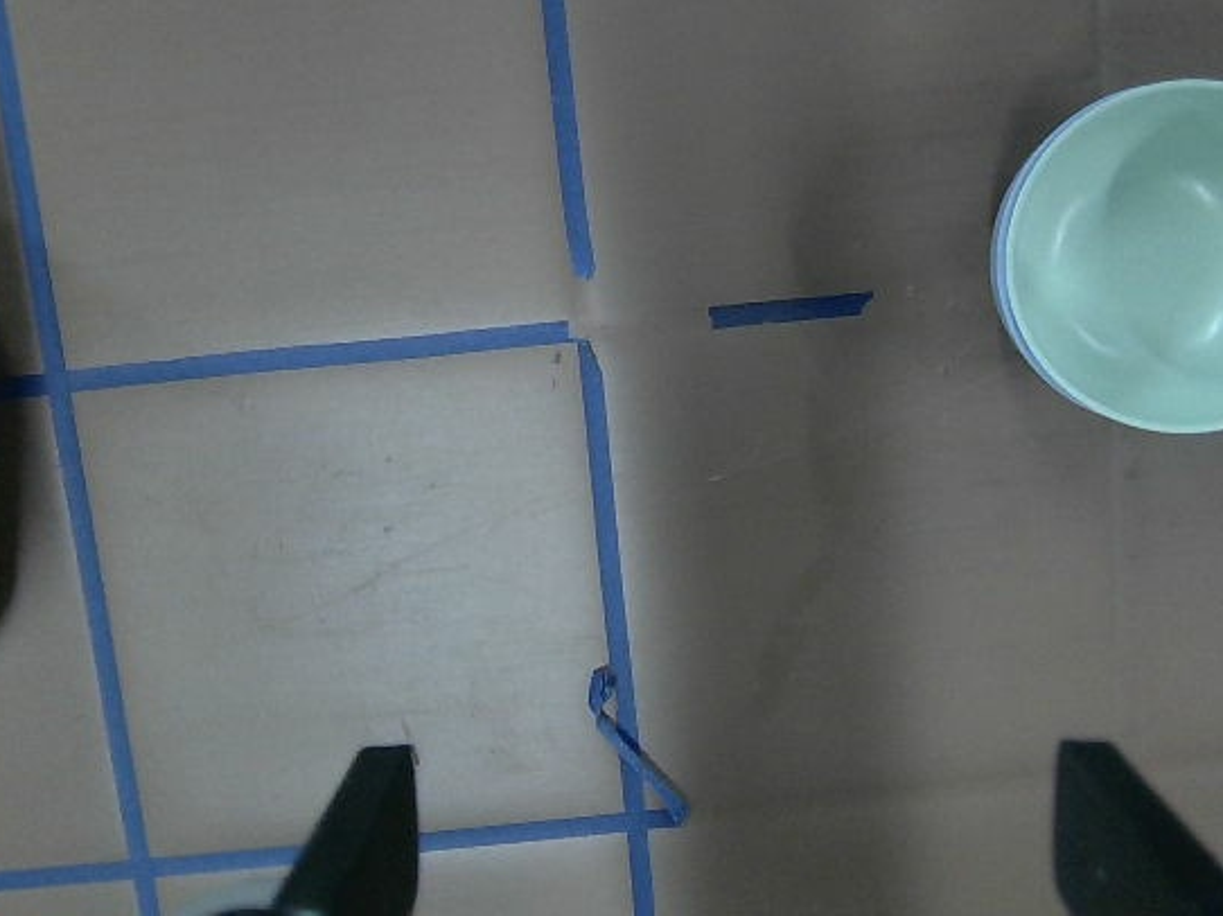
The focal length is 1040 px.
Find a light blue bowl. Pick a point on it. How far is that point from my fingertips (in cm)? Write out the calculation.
Where the fingertips would meet: pixel (741, 753), depth ~ 16.0 cm
Light blue bowl: pixel (1183, 244), depth ~ 46.0 cm
Ahead = object depth - fingertip depth = 46.0 - 16.0 = 30.0 cm
Right of the fingertips ~ 21.7 cm
Down from the fingertips ~ -11.5 cm
Distance = sqrt(ahead**2 + right**2 + down**2) = sqrt(30.0**2 + 21.7**2 + (-11.5)**2) = 38.8 cm
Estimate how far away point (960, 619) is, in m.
0.492
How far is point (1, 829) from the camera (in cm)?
49.8
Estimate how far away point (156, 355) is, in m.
0.469
